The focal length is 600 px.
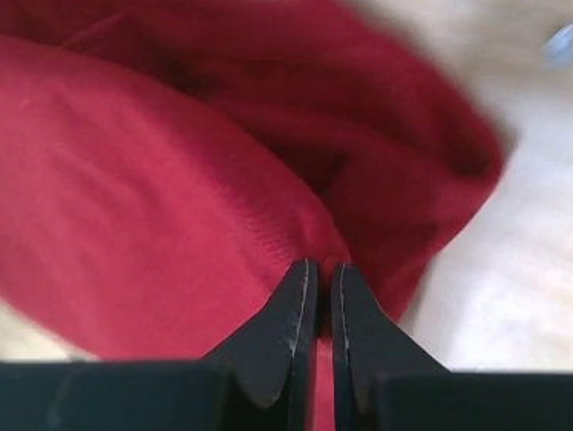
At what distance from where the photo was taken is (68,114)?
183 mm

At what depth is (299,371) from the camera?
0.080m

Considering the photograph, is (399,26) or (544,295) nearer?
(399,26)

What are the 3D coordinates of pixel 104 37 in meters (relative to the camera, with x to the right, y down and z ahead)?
(-0.066, -0.065, 0.222)

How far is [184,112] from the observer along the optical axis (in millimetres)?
169

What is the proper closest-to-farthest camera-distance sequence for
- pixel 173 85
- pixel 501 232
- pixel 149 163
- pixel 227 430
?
pixel 227 430 → pixel 149 163 → pixel 501 232 → pixel 173 85

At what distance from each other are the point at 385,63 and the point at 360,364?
4.70 inches

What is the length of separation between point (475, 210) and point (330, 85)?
0.062m

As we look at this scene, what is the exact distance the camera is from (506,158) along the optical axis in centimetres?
18.1

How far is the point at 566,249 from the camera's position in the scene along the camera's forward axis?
7.44 inches

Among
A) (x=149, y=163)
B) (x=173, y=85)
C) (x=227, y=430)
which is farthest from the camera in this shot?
(x=173, y=85)

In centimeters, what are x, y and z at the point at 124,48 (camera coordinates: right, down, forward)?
(-5.8, -6.1, 22.1)

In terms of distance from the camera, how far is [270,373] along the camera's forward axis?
7.9 cm

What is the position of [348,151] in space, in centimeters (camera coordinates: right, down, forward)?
(2.0, -2.1, 19.2)

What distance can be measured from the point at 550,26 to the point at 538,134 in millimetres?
32

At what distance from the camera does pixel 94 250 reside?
0.218m

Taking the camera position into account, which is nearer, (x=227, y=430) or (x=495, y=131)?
(x=227, y=430)

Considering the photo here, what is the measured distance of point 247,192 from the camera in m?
0.158

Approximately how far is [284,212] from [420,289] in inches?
3.83

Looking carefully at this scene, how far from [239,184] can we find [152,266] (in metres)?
0.064

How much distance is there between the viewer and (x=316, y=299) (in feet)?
0.380

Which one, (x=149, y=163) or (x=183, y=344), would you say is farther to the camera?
(x=183, y=344)

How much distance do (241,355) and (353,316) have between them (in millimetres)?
24
